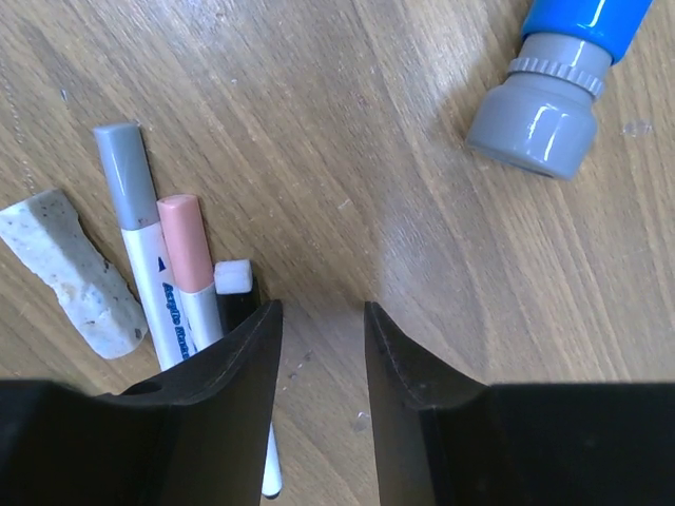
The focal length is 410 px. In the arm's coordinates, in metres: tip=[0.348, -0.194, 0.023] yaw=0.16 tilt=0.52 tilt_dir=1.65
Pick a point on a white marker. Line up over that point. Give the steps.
White marker: pixel (120, 142)
Where the gripper would land: (322, 303)
Offset right in the image ≈ -0.058 m
Offset up in the image ≈ 0.059 m
Image right, in the arm's axes = (cos(yaw), sin(yaw)) = (cos(0.16), sin(0.16)) = (0.987, 0.159)
Image up, in the arm's axes = (-sin(yaw), cos(yaw)) = (-0.159, 0.987)
Move = offset right × image right + offset up × image up = -0.058 × (0.987, 0.159) + 0.059 × (-0.159, 0.987) = (-0.067, 0.049) m
Target = tip + move = (0.348, -0.194) + (-0.067, 0.049) = (0.281, -0.145) m
Distance to move = √((-0.067)² + 0.049²) = 0.083 m
Lined up before moving (within 0.02 m)? 0.083 ≥ 0.02, so no
